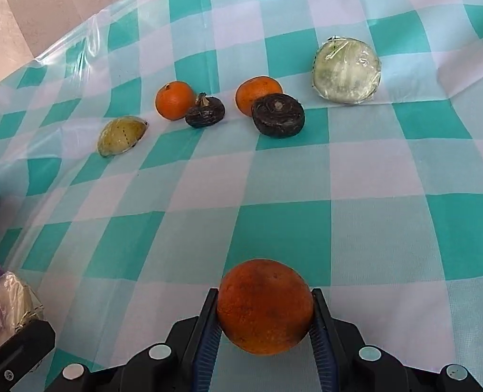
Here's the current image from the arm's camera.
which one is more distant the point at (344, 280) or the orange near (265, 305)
The point at (344, 280).
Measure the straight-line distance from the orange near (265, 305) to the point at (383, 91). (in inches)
About 8.9 in.
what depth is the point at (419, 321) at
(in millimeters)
101 mm or so.
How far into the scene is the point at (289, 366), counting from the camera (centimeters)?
10.8 cm from the camera.
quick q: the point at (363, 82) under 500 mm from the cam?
Yes.
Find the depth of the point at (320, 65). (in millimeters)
Estimated at 230 mm.
